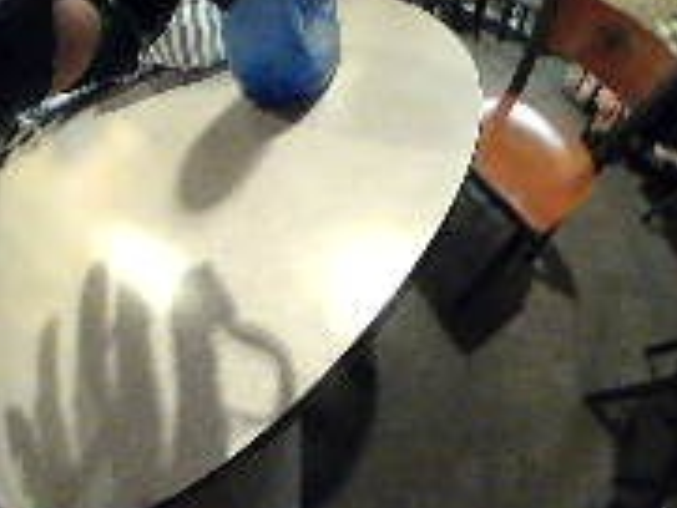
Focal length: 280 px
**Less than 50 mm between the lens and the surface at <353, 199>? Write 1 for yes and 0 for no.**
0

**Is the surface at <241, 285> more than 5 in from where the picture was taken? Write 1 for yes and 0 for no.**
0

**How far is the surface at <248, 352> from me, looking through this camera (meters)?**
Depth: 0.084 m.

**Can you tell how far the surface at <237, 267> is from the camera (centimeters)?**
Approximately 10.0 cm.

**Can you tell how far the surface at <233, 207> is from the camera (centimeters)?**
About 11.6 cm.

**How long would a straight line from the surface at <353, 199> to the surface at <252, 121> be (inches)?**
Close to 3.4 in.

